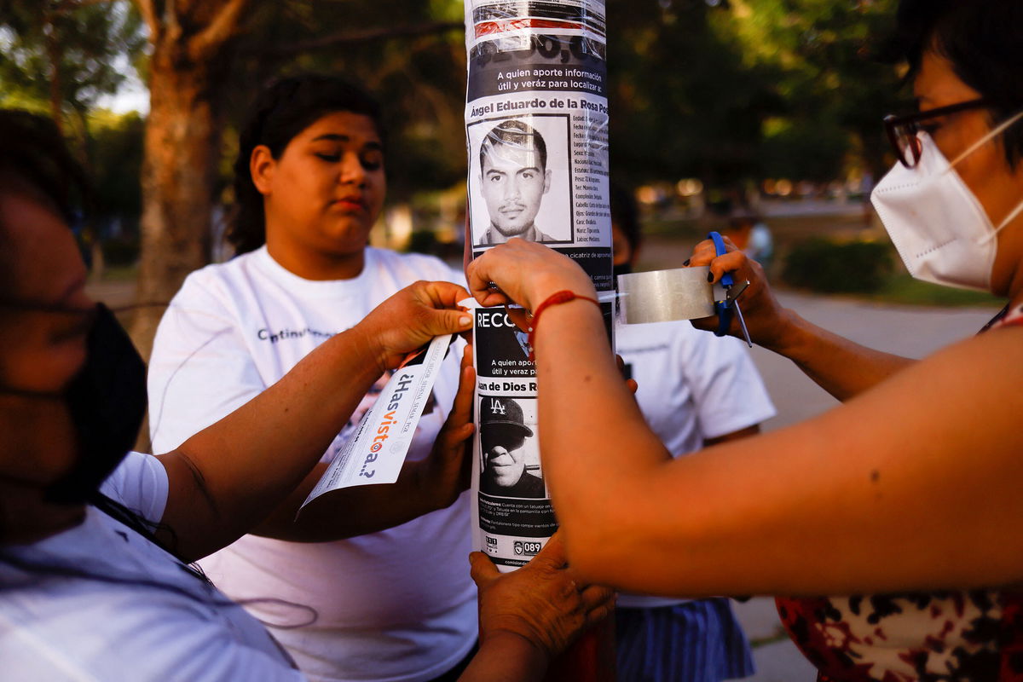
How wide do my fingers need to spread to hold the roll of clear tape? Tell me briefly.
My estimate is 4.6 cm.

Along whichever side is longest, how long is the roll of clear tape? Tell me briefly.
around 8.5 cm

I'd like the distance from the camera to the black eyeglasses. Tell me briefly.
96.3 cm.

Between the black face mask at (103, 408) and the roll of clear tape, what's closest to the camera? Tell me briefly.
It looks like the black face mask is nearer.

